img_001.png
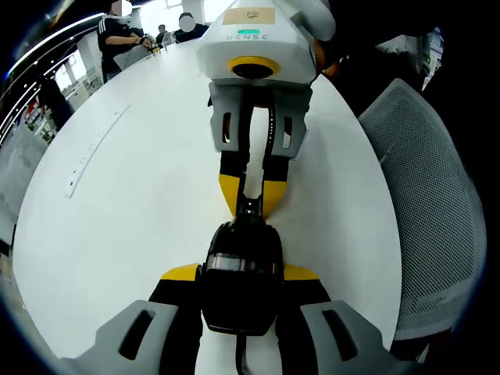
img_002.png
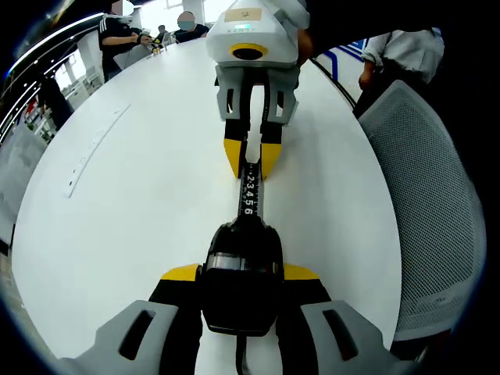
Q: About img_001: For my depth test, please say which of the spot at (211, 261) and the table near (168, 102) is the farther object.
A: the table near (168, 102)
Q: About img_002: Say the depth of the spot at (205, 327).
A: 11.5 cm
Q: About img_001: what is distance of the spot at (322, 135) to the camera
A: 25.3 cm
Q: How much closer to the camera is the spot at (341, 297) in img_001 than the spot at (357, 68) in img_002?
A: 130.9 cm
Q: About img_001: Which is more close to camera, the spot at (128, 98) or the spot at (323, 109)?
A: the spot at (323, 109)
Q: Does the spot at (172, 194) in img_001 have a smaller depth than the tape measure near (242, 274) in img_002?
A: no
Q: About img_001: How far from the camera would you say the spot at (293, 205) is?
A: 18.9 cm
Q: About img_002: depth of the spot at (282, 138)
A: 24.5 cm
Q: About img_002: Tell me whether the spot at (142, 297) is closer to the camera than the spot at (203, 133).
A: yes
